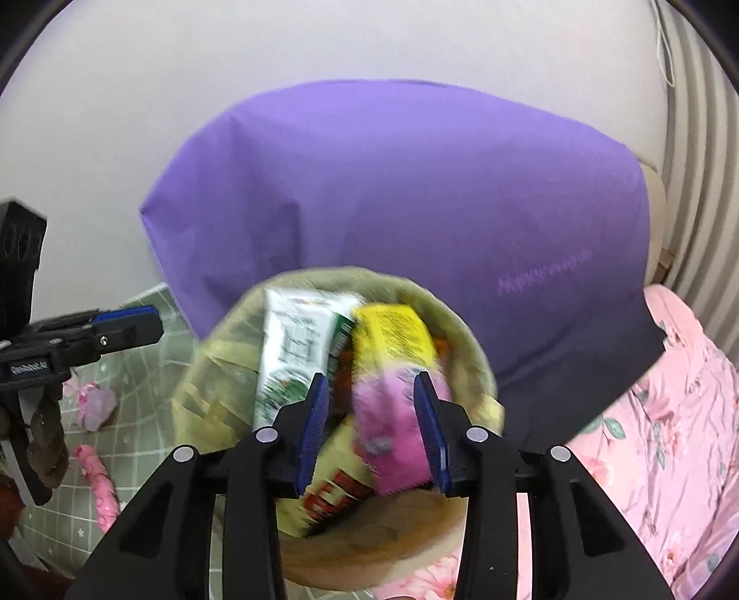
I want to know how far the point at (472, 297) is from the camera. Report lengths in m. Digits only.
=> 0.370
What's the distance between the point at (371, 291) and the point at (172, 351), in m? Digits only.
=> 0.271
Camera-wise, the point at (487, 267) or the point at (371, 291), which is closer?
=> point at (371, 291)
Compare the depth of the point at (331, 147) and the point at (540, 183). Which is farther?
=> point at (540, 183)
